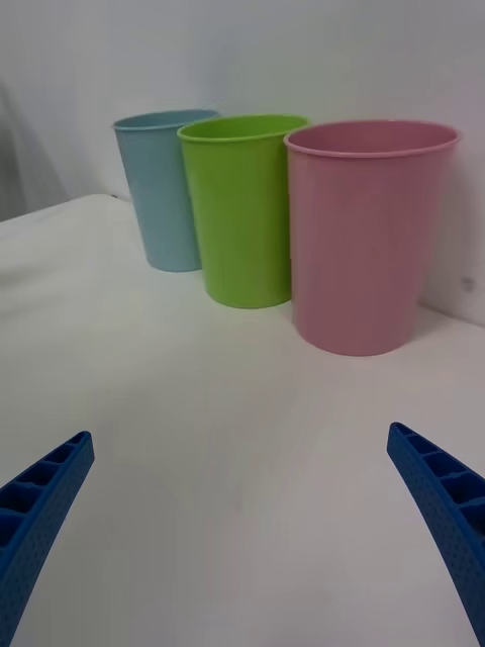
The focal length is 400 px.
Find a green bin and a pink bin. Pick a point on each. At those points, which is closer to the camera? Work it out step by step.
Green bin: pixel (244, 211), depth ≈ 47.1 cm
Pink bin: pixel (365, 244), depth ≈ 37.7 cm
Depths: 37.7 < 47.1
Answer: pink bin
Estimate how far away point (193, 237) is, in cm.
62.4
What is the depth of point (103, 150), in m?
0.948
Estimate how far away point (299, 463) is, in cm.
35.0
